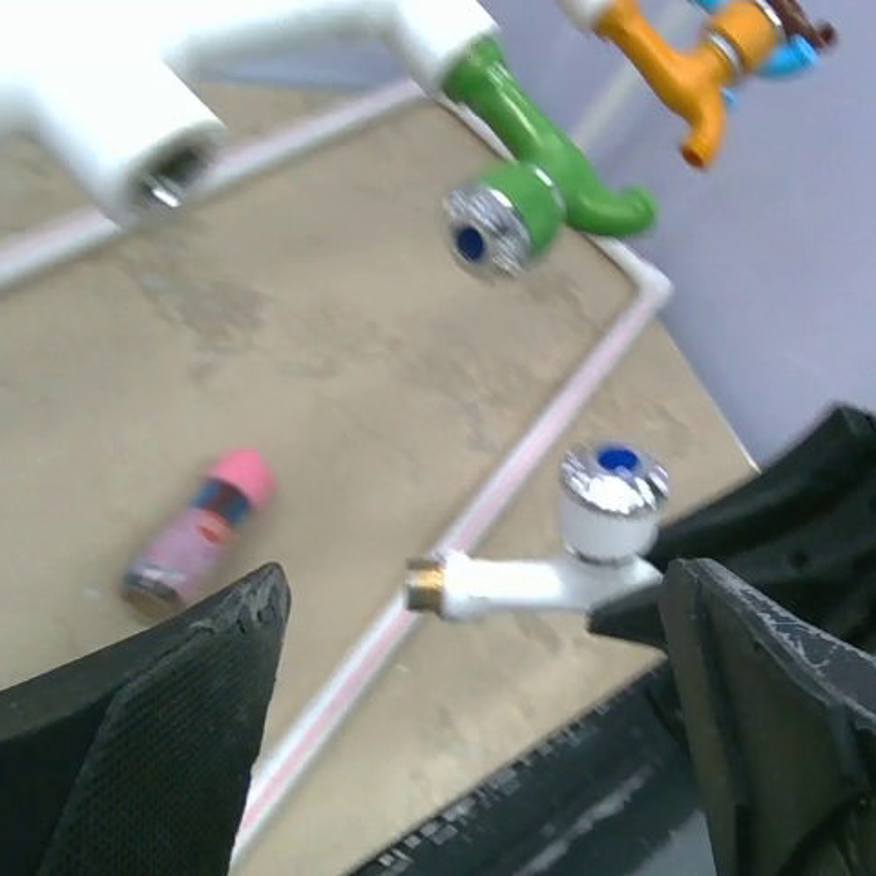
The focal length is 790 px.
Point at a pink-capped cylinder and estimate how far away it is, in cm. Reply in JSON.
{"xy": [170, 573], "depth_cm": 47.1}
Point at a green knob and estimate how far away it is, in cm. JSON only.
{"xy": [541, 192], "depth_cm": 27.7}
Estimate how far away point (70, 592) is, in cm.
47.8
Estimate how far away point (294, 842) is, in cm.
47.2
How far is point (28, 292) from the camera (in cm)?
56.2
